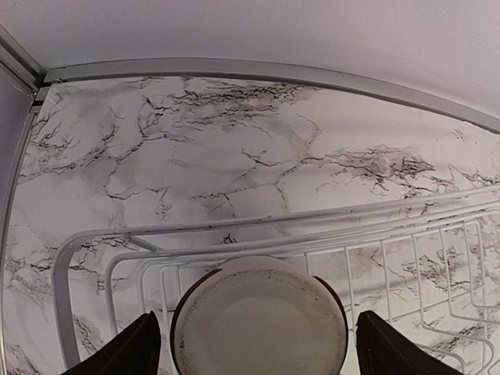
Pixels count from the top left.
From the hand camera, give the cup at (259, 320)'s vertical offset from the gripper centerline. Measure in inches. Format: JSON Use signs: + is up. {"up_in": 0.4}
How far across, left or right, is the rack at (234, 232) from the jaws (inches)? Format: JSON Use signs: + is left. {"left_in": 0.7}
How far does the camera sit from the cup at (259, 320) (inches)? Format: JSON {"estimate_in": 3.4}
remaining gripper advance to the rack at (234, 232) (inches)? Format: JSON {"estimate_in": 4.3}
